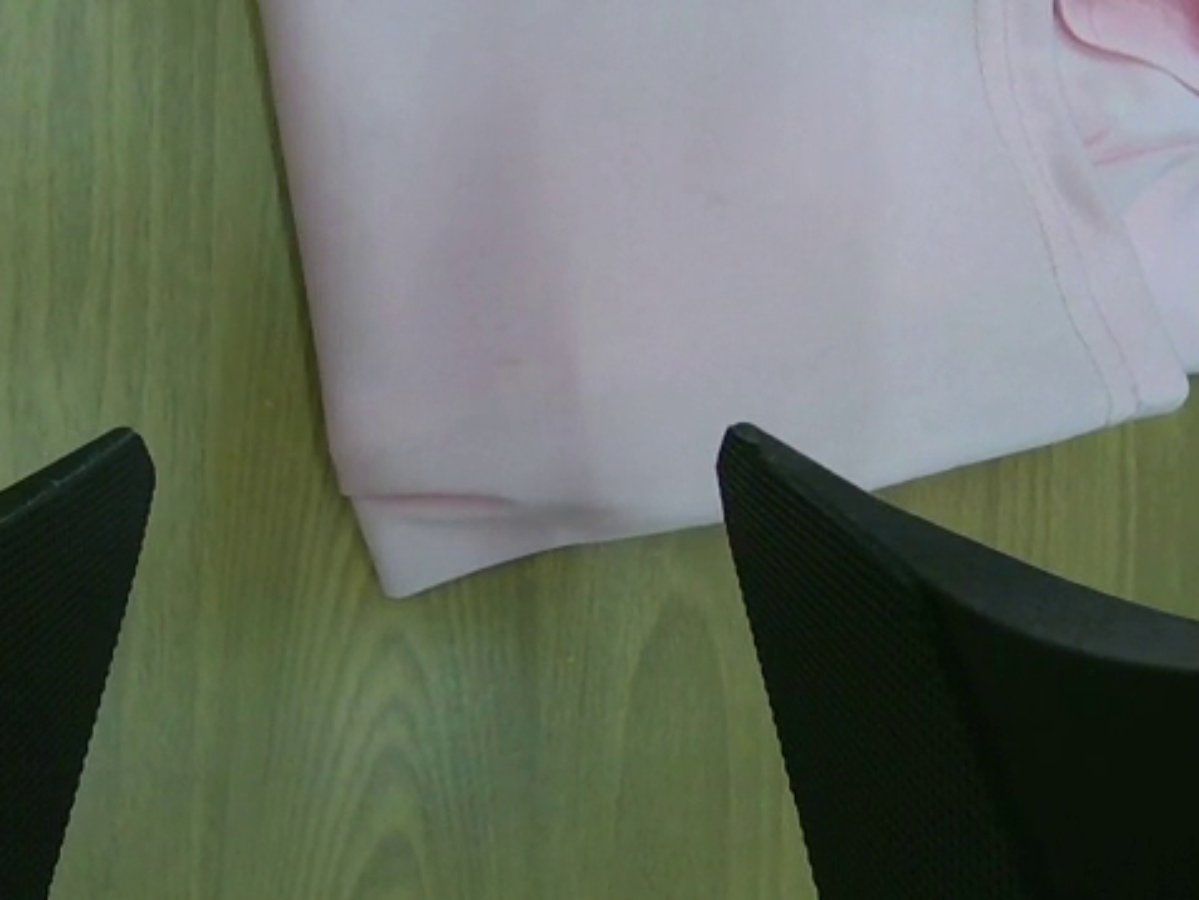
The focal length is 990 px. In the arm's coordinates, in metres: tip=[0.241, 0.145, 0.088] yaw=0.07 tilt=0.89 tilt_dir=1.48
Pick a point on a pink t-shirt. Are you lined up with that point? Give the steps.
Pink t-shirt: pixel (775, 69)
Spot straight below the gripper: (386, 417)
Offset right in the image ≈ 0.089 m
Offset up in the image ≈ 0.076 m
Image right, in the arm's axes = (cos(yaw), sin(yaw)) = (cos(0.07), sin(0.07)) = (0.998, 0.070)
Image up, in the arm's axes = (-sin(yaw), cos(yaw)) = (-0.070, 0.998)
Move = offset right · image right + offset up · image up = 0.089 · (0.998, 0.070) + 0.076 · (-0.070, 0.998) = (0.084, 0.082) m
New position = tip + move = (0.241, 0.145) + (0.084, 0.082) = (0.325, 0.227) m
Length of the move = √(0.084² + 0.082²) = 0.117 m
Lined up (within 0.02 m)? 0.117 ≥ 0.02, so no
